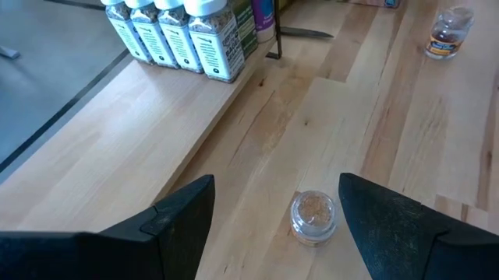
Would a 7.3 inches advance of the TCP along its approach vector fall short of the white-lidded jar seen at (164,55)?
=> Yes.
left or right for the white-lidded jar seen at (164,55)
=> Left!
Using the camera on the wrist, should the hand be nudged up or down to point right at the white-lidded jar seen at (164,55)?
=> I'd say up.
